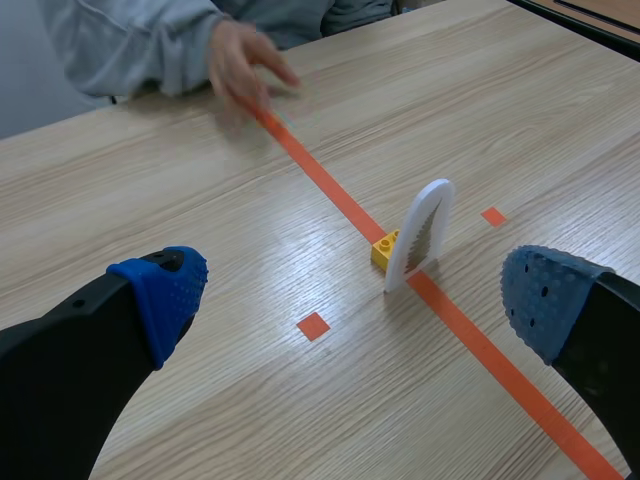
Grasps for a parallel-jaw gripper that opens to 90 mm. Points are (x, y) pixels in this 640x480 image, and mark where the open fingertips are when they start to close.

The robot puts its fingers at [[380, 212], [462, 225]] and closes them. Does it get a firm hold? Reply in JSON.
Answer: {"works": true}

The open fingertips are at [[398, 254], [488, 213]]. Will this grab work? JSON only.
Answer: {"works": false, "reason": "slips"}

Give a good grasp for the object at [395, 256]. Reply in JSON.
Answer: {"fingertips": [[385, 239], [470, 196]]}

